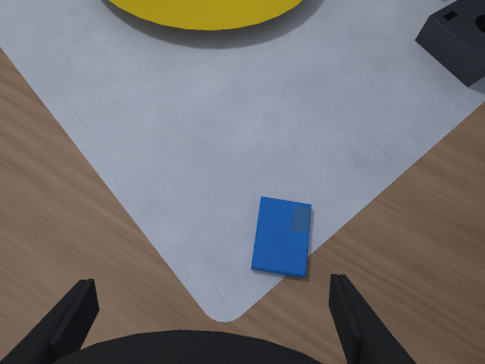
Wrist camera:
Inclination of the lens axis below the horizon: 64 deg
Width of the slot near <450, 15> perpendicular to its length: 0.7 centimetres
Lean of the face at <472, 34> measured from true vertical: 90 deg
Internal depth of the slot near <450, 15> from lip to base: 0.7 centimetres
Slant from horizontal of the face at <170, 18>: 13 deg
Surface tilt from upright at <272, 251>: 90 deg
